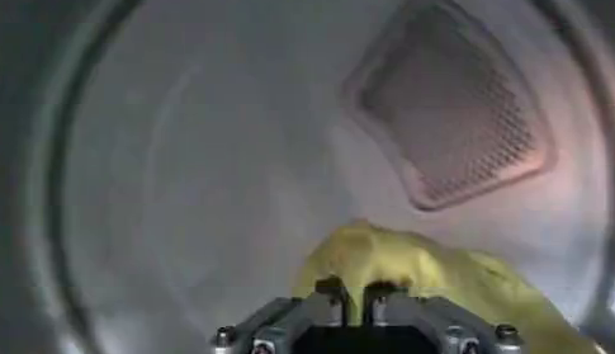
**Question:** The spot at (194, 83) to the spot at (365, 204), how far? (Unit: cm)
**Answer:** 24.0 cm

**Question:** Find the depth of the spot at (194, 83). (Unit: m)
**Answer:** 0.481 m

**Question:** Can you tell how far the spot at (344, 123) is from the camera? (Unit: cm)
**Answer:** 47.4 cm

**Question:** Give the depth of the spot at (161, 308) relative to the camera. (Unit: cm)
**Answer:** 50.2 cm

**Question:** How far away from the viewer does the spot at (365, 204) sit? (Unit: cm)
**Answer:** 47.7 cm

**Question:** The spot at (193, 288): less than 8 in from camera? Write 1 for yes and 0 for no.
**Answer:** 0

